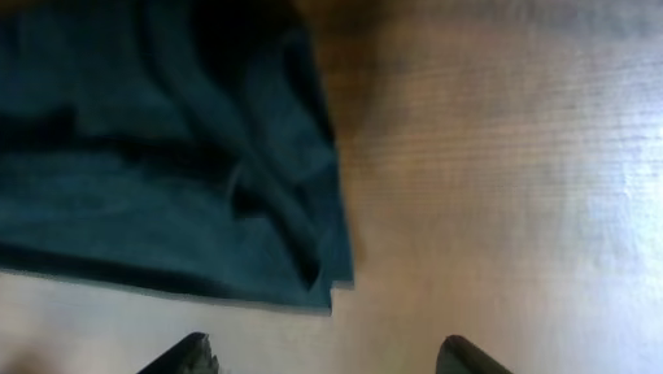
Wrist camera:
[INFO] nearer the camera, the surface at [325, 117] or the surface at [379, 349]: The surface at [325, 117].
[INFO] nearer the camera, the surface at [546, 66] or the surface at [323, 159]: The surface at [546, 66].
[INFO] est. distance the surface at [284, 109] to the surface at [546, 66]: 0.058 metres.
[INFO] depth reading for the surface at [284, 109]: 0.105 metres.
